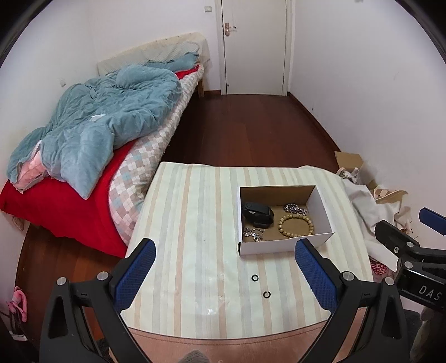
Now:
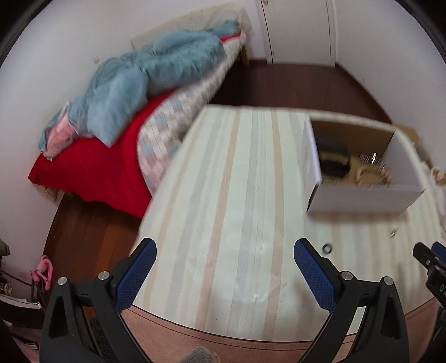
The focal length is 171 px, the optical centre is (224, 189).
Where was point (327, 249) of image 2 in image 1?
[254, 278]
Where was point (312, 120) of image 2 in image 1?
[241, 187]
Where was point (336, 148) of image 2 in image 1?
[259, 209]
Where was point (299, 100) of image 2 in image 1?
[248, 135]
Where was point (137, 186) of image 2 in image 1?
[110, 231]
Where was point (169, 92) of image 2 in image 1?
[131, 144]
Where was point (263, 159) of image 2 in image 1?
[207, 215]
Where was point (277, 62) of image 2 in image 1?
[231, 93]
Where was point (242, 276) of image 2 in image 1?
[199, 299]
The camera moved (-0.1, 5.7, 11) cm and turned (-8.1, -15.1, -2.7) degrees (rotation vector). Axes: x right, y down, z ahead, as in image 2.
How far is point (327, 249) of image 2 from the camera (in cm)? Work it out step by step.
Same point in image 1: (254, 278)
Lens distortion: too large to triangulate
Estimated depth ≈ 18.0 cm
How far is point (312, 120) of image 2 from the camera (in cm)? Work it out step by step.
Same point in image 1: (241, 187)
Lens distortion: too large to triangulate
Estimated depth ≈ 21.5 cm
